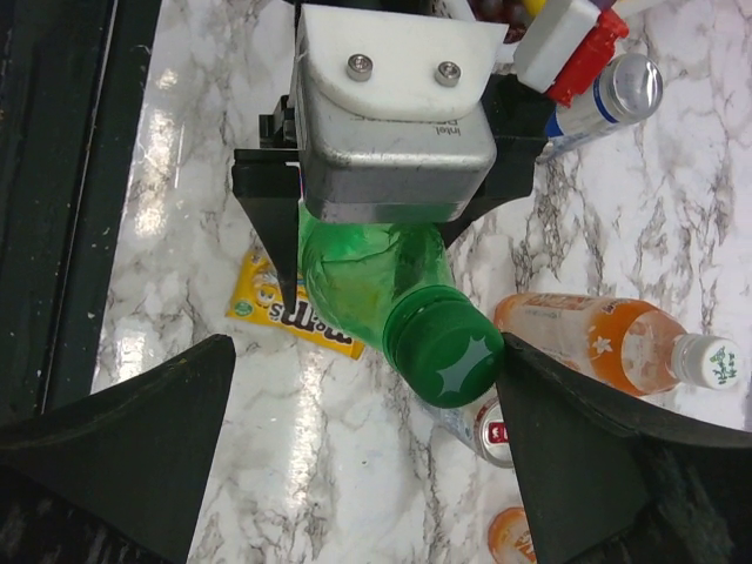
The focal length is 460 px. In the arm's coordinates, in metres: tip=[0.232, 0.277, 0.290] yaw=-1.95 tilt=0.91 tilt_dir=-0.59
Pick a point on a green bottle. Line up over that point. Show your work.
Green bottle: pixel (380, 282)
Spot straight below the gripper: (347, 338)
Offset right in the image ≈ 0.009 m
Offset up in the image ≈ 0.021 m
Image right, in the arm's axes = (cos(yaw), sin(yaw)) = (cos(-1.95), sin(-1.95)) = (-0.370, -0.929)
Image up, in the arm's axes = (-sin(yaw), cos(yaw)) = (0.929, -0.370)
Move = offset right × image right + offset up × image up = 0.009 × (-0.370, -0.929) + 0.021 × (0.929, -0.370) = (0.016, -0.016) m
New position = tip + move = (0.232, 0.277) + (0.016, -0.016) = (0.248, 0.261) m
Distance to move = √(0.016² + (-0.016)²) = 0.023 m
Already lined up (within 0.02 m)? 0.023 ≥ 0.02, so no
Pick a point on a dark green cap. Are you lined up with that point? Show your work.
Dark green cap: pixel (442, 343)
Spot straight below the gripper: (347, 338)
Offset right in the image ≈ 0.016 m
Offset up in the image ≈ 0.003 m
Image right, in the arm's axes = (cos(yaw), sin(yaw)) = (cos(-1.95), sin(-1.95)) = (-0.370, -0.929)
Image up, in the arm's axes = (-sin(yaw), cos(yaw)) = (0.929, -0.370)
Move = offset right × image right + offset up × image up = 0.016 × (-0.370, -0.929) + 0.003 × (0.929, -0.370) = (-0.003, -0.016) m
New position = tip + move = (0.232, 0.277) + (-0.003, -0.016) = (0.229, 0.261) m
Distance to move = √((-0.003)² + (-0.016)²) = 0.016 m
Lined up (within 0.02 m)? 0.016 < 0.02, so yes
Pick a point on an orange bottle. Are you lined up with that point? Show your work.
Orange bottle: pixel (625, 343)
Spot straight below the gripper: (347, 338)
Offset right in the image ≈ 0.195 m
Offset up in the image ≈ -0.017 m
Image right, in the arm's axes = (cos(yaw), sin(yaw)) = (cos(-1.95), sin(-1.95)) = (-0.370, -0.929)
Image up, in the arm's axes = (-sin(yaw), cos(yaw)) = (0.929, -0.370)
Move = offset right × image right + offset up × image up = 0.195 × (-0.370, -0.929) + (-0.017) × (0.929, -0.370) = (-0.088, -0.175) m
New position = tip + move = (0.232, 0.277) + (-0.088, -0.175) = (0.144, 0.102) m
Distance to move = √((-0.088)² + (-0.175)²) = 0.196 m
Lined up (within 0.02 m)? 0.196 ≥ 0.02, so no
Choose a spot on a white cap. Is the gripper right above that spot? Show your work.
White cap: pixel (706, 361)
Spot straight below the gripper: (347, 338)
Offset right in the image ≈ 0.207 m
Offset up in the image ≈ -0.023 m
Image right, in the arm's axes = (cos(yaw), sin(yaw)) = (cos(-1.95), sin(-1.95)) = (-0.370, -0.929)
Image up, in the arm's axes = (-sin(yaw), cos(yaw)) = (0.929, -0.370)
Move = offset right × image right + offset up × image up = 0.207 × (-0.370, -0.929) + (-0.023) × (0.929, -0.370) = (-0.098, -0.184) m
New position = tip + move = (0.232, 0.277) + (-0.098, -0.184) = (0.134, 0.093) m
Distance to move = √((-0.098)² + (-0.184)²) = 0.208 m
Lined up (within 0.02 m)? 0.208 ≥ 0.02, so no
